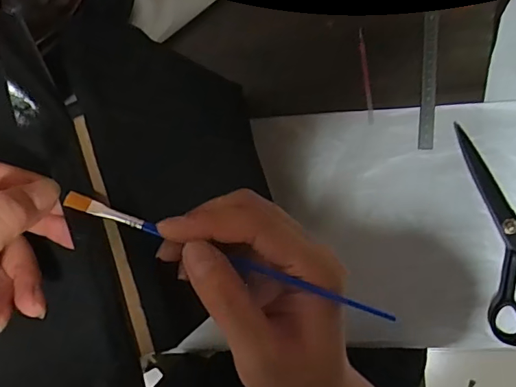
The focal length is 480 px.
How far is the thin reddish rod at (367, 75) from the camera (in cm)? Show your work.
Edges: (359, 28), (371, 124)
Real size ≈ 10.7 cm
Apparent size = √((371 − 359)² + (124 − 28)²) = 97 px
Distance from the camera = focal length × real size / apparent size = 480 × 10.7 / 97 = 52.9 cm
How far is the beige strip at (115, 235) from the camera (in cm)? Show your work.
Edges: (80, 116), (148, 355)
Real size ≈ 12.5 cm
Apparent size = √((148 − 80)² + (355 − 116)²) = 248 px
Distance from the camera = focal length × real size / apparent size = 480 × 12.5 / 248 = 24.2 cm
